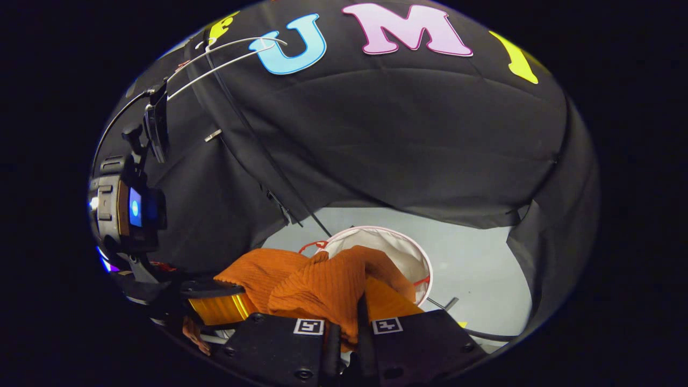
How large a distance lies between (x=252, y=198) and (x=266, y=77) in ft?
2.89

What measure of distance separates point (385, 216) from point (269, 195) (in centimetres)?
83.4

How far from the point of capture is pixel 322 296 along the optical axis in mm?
89

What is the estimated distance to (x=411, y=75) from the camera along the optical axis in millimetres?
367

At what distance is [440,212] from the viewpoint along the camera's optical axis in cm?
89.2

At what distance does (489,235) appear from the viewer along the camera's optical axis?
71.0cm

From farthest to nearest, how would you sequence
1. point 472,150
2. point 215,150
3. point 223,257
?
point 223,257
point 215,150
point 472,150

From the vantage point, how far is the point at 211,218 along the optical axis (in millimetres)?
883

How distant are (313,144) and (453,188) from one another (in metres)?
0.73

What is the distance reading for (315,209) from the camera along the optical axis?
1268 millimetres

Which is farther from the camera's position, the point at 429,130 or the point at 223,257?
the point at 223,257

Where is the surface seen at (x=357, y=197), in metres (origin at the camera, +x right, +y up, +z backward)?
(0.082, 0.001, -1.147)

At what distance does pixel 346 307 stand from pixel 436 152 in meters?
0.69

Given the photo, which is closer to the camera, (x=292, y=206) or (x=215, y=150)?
(x=215, y=150)

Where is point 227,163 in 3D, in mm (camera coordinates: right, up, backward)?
(-718, 235, -847)

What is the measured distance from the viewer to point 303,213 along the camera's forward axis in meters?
1.28

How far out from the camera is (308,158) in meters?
0.91
